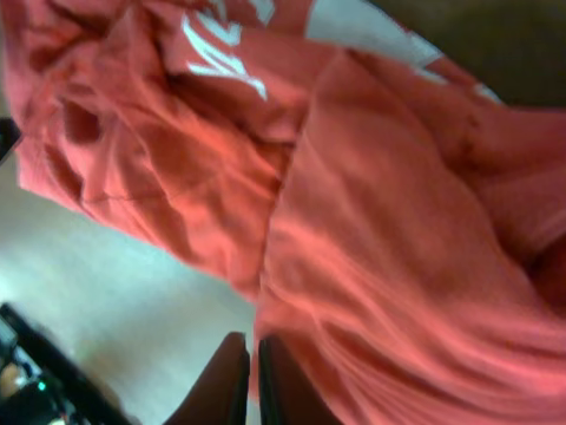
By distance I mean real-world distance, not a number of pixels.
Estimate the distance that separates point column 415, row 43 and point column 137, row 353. 355 mm
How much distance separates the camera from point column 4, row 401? 447 mm
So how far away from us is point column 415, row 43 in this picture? 144 mm
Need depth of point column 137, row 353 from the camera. 365 mm
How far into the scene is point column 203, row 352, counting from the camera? 297 mm
